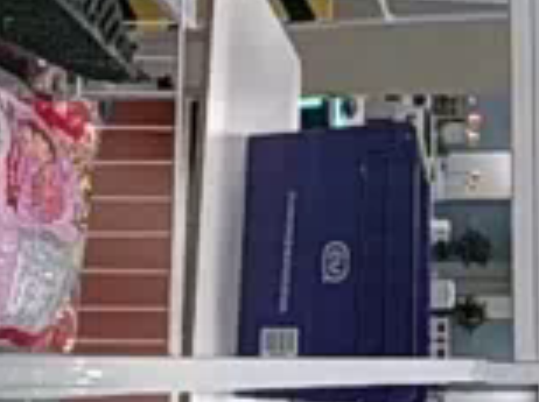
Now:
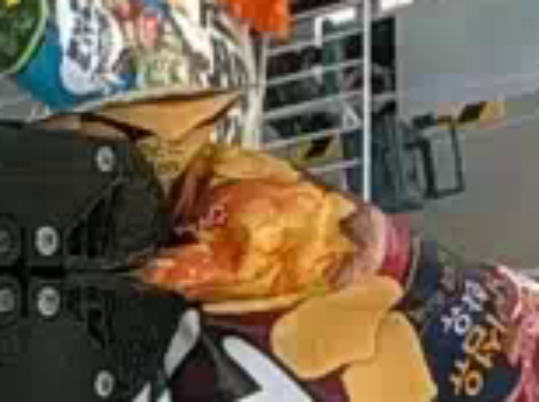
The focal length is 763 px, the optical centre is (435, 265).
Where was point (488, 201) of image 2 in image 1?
out of view
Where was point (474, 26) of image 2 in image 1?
out of view
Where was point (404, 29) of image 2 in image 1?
out of view
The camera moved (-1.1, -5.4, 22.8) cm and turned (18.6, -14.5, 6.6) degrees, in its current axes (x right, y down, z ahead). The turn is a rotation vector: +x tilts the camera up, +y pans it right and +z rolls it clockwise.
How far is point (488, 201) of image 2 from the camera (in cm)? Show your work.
Same point in image 1: out of view, so can't triangulate
Depth ≈ 240.1 cm
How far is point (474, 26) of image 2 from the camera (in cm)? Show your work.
Same point in image 1: out of view, so can't triangulate
Depth ≈ 254.4 cm
